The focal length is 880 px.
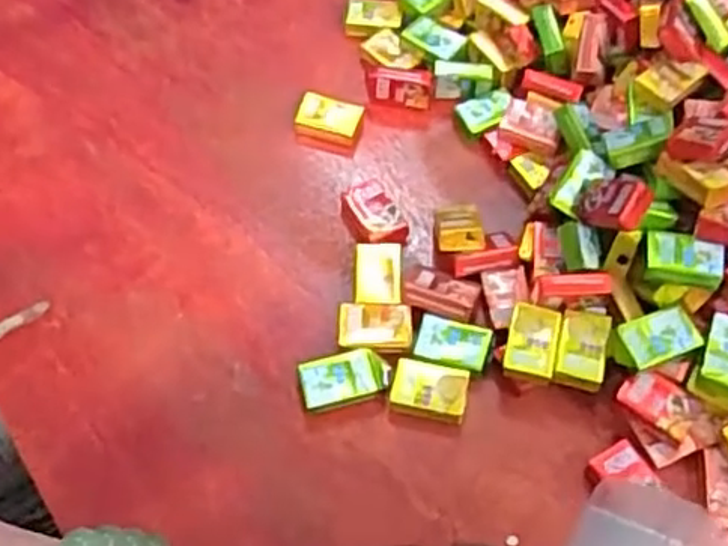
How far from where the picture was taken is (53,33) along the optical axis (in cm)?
39.5

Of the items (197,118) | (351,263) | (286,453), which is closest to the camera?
(286,453)

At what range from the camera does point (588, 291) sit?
30.2 cm

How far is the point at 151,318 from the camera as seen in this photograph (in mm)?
323

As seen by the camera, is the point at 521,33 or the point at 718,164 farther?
the point at 521,33

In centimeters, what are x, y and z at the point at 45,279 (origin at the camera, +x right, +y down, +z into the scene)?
(-11.7, 0.2, 33.4)

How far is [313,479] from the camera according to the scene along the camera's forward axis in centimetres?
29.2

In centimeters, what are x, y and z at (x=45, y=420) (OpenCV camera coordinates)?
(-10.6, 4.9, 30.7)

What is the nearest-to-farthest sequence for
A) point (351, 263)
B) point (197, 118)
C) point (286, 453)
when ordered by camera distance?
point (286, 453), point (351, 263), point (197, 118)

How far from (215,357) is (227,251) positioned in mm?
44

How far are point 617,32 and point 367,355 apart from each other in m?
0.171

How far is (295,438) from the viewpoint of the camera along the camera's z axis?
29.8 centimetres

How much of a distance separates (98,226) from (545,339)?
0.173 m

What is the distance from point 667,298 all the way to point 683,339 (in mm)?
16

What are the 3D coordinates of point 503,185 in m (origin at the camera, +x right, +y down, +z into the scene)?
(0.056, -0.035, 0.349)

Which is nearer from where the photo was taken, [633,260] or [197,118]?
[633,260]

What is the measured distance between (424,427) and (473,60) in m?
0.162

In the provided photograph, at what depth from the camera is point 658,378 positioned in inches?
11.46

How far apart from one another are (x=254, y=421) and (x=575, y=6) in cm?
21.1

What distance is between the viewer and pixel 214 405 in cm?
30.4

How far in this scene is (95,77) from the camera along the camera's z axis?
0.385 meters

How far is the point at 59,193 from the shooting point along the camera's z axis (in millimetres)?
351

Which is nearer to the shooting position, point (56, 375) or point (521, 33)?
point (56, 375)
